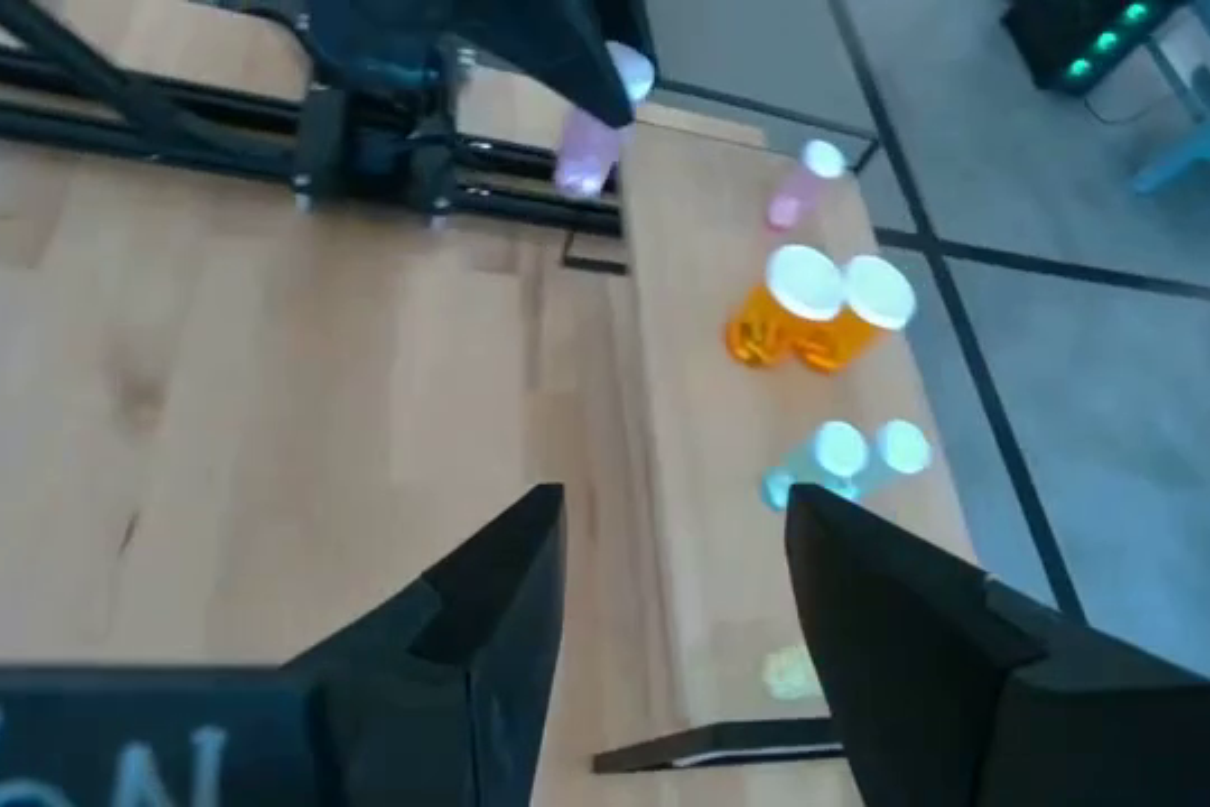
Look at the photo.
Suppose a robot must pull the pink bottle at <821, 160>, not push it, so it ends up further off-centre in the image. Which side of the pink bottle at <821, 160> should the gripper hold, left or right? right
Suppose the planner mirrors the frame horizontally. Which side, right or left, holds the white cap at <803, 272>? left
